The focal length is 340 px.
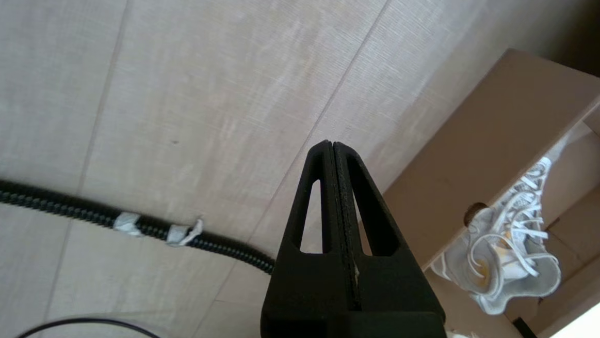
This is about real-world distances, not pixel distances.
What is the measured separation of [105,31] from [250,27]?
12.4 centimetres

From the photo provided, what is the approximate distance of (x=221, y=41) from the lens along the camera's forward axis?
0.308m

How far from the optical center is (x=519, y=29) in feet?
1.169

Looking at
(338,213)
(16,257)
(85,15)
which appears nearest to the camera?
(338,213)

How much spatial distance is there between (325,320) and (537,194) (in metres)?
0.431

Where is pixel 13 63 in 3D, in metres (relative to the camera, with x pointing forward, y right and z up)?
(0.286, -0.246, 0.090)

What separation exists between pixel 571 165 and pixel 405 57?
340mm

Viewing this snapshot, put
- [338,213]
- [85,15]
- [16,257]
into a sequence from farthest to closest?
[16,257]
[85,15]
[338,213]

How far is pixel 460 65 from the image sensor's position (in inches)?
14.46

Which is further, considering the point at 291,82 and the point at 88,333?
the point at 88,333

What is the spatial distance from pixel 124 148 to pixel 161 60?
104 mm

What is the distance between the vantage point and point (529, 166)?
0.294m

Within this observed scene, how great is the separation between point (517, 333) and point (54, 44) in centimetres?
71.8

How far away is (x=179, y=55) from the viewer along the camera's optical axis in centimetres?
30.8

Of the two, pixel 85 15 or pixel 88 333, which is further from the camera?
pixel 88 333

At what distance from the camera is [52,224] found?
0.380 meters

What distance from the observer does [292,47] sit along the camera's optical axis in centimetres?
32.4

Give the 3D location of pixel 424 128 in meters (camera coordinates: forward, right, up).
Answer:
(0.405, 0.151, 0.049)

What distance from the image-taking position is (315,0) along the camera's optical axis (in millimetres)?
304

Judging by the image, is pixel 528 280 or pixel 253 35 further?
pixel 528 280

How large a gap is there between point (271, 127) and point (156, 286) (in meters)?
0.285

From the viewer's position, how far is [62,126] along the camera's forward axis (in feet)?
1.061

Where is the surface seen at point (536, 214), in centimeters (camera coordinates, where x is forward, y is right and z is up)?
(40.5, 29.0, -5.6)
